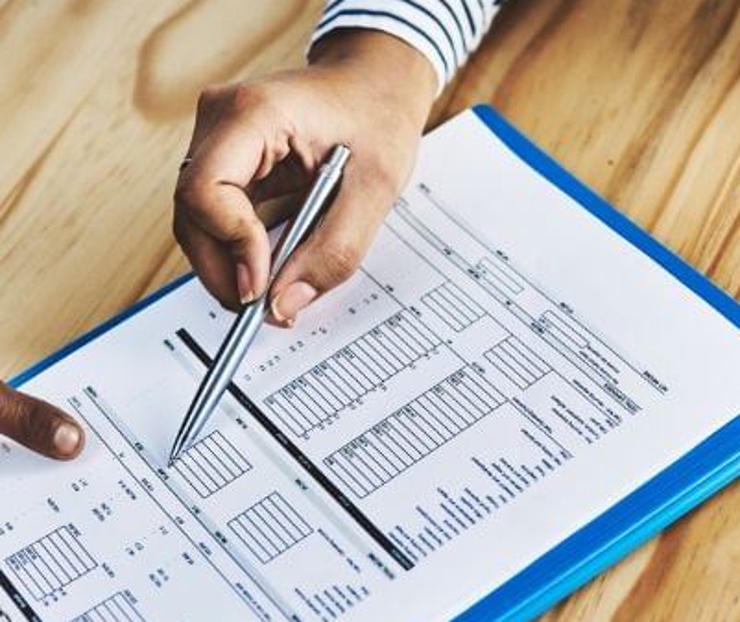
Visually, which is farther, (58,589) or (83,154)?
(83,154)

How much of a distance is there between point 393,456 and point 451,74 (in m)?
0.28

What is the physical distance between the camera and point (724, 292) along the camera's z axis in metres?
0.71

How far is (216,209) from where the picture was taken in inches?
28.7

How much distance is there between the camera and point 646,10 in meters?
0.87

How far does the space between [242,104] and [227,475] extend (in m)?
0.21

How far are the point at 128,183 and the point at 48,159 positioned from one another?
5 cm

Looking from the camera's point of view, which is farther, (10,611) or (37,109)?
(37,109)

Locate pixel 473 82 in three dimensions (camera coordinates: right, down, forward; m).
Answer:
(0.06, -0.13, 0.86)

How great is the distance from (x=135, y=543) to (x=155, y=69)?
34 centimetres

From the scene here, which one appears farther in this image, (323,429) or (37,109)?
(37,109)

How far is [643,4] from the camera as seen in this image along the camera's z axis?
2.86ft

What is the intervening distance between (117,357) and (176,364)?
0.10 feet

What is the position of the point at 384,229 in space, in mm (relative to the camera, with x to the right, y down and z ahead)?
(8, -43, 774)

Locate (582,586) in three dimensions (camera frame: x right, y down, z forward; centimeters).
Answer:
(9, 12, 62)

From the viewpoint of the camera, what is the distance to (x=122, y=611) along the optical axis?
0.63 m

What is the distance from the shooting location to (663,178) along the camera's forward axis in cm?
78

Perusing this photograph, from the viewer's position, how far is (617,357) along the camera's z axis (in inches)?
27.1

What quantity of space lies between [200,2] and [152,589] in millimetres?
425

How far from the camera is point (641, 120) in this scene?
810 mm

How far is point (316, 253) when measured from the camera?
74cm
